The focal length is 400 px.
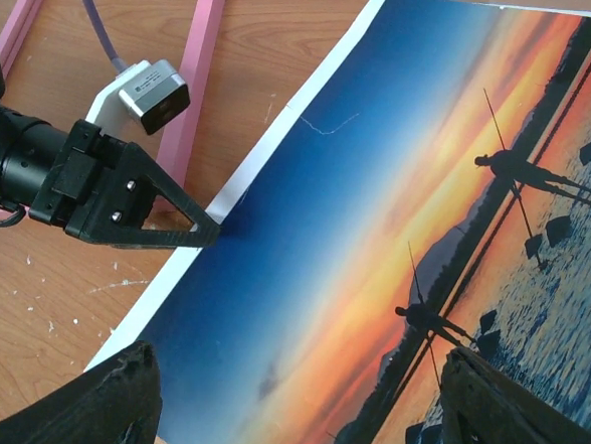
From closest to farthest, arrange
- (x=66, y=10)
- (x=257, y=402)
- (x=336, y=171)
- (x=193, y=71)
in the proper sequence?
(x=257, y=402) < (x=336, y=171) < (x=193, y=71) < (x=66, y=10)

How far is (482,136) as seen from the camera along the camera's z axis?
0.28 m

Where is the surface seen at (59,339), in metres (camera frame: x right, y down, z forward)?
(-0.200, 0.100, 0.330)

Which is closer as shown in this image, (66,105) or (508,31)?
(508,31)

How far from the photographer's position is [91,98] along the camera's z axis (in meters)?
0.45

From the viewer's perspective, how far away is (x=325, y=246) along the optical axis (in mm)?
287

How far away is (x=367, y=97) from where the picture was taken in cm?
32.8

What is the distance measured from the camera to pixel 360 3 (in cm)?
37.9

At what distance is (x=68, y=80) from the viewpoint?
47.8 centimetres

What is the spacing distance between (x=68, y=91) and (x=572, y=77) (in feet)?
1.67

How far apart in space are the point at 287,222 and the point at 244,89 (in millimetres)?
156

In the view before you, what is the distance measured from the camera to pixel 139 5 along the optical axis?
0.49 m

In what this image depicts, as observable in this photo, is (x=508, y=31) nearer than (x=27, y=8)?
Yes

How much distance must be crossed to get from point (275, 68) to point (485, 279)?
0.27 metres

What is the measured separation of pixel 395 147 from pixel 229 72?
7.65 inches

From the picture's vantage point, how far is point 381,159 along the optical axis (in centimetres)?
30.1

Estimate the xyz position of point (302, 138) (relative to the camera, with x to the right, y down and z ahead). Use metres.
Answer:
(0.005, -0.070, 0.331)

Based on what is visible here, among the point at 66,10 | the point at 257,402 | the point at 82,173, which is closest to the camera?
the point at 82,173

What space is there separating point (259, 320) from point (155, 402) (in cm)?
18.3

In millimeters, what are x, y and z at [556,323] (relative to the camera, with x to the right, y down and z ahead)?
(151, 59, 224)

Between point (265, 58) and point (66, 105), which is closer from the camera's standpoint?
point (265, 58)

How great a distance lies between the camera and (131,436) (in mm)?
82

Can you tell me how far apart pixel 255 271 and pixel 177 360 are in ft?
0.27
